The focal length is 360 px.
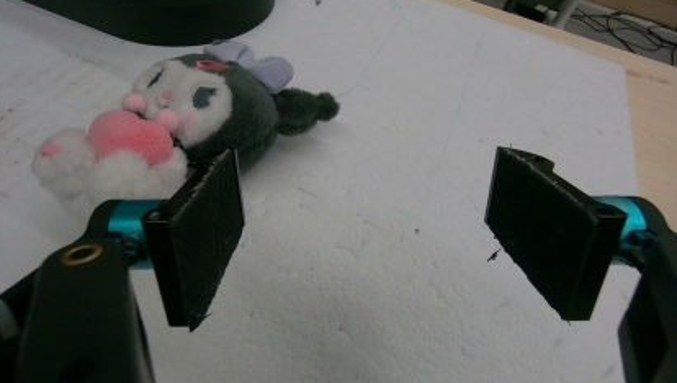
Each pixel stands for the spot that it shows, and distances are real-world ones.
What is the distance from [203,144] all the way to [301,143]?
69 millimetres

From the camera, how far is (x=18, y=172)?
0.175 m

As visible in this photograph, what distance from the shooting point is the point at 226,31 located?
0.846 ft

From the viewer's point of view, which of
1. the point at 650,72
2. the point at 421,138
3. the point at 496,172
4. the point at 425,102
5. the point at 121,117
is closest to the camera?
the point at 496,172

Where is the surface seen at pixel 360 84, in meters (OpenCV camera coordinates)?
(0.016, -0.076, 0.250)

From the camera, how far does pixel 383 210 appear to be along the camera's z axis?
18.9cm

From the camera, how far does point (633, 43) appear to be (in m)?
1.693

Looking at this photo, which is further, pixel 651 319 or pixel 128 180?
pixel 128 180

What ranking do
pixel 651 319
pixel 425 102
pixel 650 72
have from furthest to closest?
pixel 650 72 > pixel 425 102 > pixel 651 319

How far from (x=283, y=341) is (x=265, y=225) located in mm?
56

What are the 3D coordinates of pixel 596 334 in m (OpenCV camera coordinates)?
(0.118, 0.065, 0.162)

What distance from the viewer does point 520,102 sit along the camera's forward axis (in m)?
0.261

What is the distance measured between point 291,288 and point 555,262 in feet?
0.351

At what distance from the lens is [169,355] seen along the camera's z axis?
0.136 metres

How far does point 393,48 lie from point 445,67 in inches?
1.74

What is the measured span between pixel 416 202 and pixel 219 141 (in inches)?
4.17

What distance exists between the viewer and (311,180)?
194 mm

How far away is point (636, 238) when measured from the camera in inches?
3.05

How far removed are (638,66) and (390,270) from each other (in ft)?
1.060

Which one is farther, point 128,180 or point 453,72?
point 453,72

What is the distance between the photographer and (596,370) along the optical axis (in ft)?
0.502

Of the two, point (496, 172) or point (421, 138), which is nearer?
point (496, 172)

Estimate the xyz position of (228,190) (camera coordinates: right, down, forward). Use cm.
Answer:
(-3.0, 0.0, 9.8)
